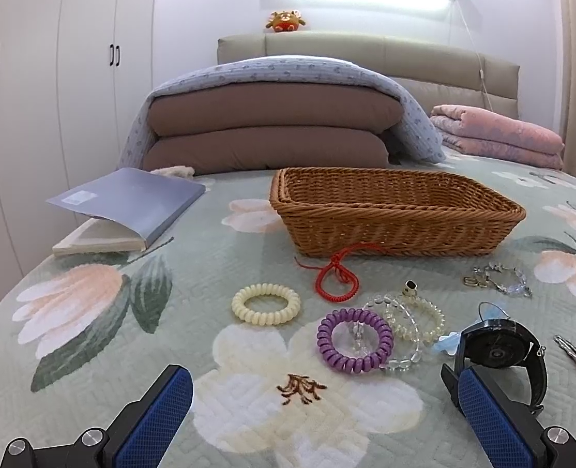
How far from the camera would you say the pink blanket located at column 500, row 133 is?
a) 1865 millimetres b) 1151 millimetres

b

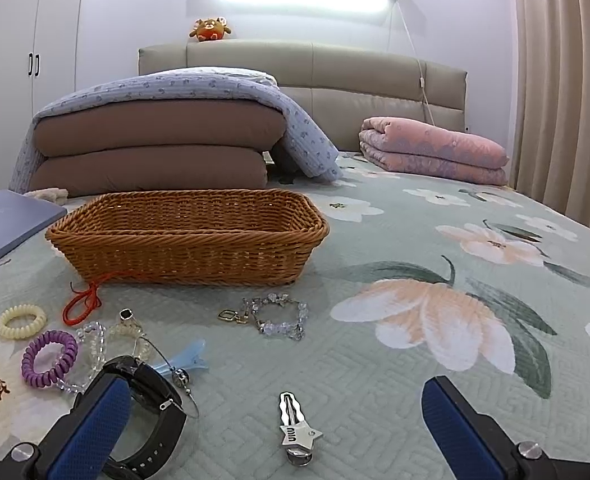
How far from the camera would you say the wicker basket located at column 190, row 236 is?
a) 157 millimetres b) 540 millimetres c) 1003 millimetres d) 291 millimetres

d

